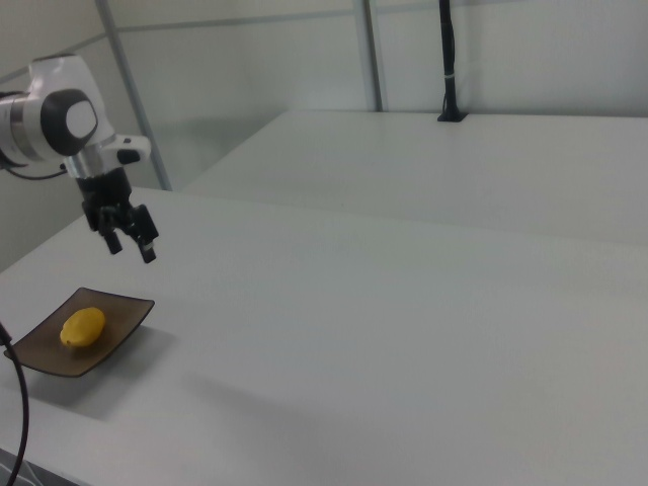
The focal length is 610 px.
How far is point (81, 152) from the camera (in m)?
0.93
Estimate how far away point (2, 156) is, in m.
0.84
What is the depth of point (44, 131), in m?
0.81
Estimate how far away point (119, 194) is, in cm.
98.4
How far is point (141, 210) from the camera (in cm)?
98.6
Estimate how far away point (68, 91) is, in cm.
86.1
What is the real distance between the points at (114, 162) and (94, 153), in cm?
3.3
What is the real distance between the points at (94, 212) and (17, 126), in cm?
26.2
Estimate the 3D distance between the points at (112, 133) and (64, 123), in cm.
13.8
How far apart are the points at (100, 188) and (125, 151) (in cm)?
7.3
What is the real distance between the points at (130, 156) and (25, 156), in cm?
15.7
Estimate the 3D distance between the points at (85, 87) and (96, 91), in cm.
2.6
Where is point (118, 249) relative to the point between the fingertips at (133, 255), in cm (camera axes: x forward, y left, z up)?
2.6, 3.3, 1.0
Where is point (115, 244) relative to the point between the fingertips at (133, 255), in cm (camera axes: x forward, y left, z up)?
1.9, 3.6, 1.9
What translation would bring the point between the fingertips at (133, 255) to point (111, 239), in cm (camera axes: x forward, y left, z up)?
1.1, 4.1, 2.8
